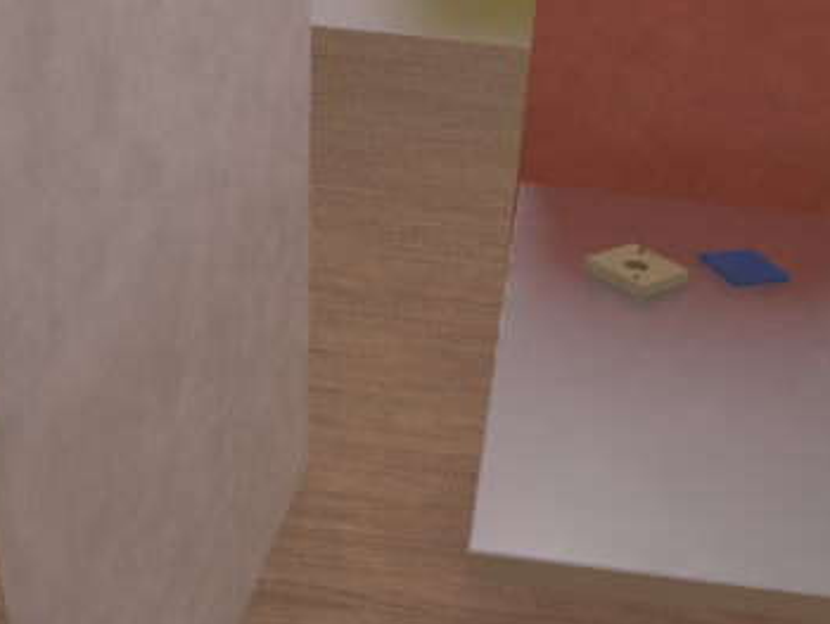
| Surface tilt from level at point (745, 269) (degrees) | 1 |
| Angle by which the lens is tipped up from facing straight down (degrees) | 62 |
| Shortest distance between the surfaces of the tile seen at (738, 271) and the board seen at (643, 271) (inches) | 2.2 |
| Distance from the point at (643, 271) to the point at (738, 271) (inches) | 5.6 |
